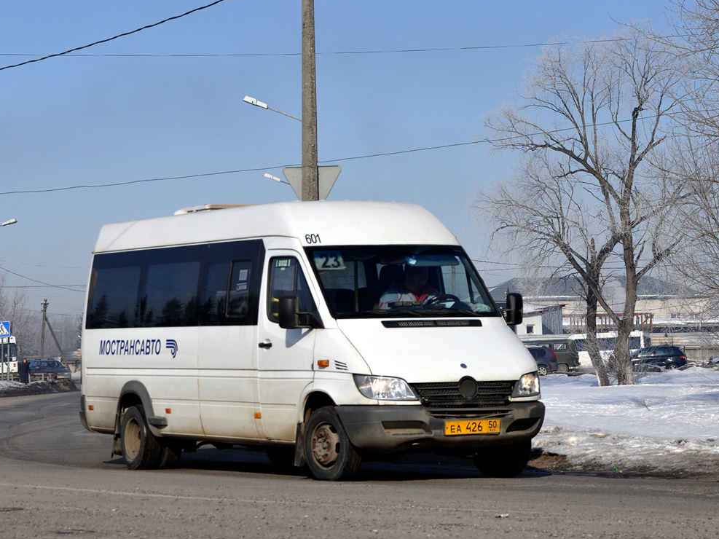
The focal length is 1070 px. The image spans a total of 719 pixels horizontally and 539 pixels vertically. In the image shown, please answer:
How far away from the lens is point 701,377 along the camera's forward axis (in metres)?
36.7

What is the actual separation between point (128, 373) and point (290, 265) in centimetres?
321

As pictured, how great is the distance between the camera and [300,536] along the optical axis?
643 cm

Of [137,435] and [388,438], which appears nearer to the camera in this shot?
[388,438]

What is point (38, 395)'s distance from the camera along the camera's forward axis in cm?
4439

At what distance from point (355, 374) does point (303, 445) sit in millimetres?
1071

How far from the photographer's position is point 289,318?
10.1m

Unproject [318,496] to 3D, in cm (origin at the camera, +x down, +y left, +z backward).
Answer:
(180, 32, -847)

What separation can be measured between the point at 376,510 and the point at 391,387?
6.76 feet

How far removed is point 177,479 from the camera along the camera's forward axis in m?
10.6

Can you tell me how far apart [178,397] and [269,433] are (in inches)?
65.2

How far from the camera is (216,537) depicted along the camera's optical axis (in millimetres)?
6433

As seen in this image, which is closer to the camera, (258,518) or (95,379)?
(258,518)

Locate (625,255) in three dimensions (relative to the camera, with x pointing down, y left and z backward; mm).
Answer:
(-430, -8024, -32371)

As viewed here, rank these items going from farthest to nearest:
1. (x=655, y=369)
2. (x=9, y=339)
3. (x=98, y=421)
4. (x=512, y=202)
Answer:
(x=9, y=339) > (x=655, y=369) > (x=512, y=202) > (x=98, y=421)

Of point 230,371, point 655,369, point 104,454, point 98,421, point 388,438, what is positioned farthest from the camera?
point 655,369

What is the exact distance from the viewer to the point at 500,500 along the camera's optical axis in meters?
8.09

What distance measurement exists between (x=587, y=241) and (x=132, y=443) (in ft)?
73.0

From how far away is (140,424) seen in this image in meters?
12.5

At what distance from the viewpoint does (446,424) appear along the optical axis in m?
9.51

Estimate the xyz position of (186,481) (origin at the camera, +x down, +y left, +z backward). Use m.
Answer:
(2.07, 1.69, -10.38)

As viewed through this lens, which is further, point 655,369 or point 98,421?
point 655,369

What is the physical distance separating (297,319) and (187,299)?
2.28 m
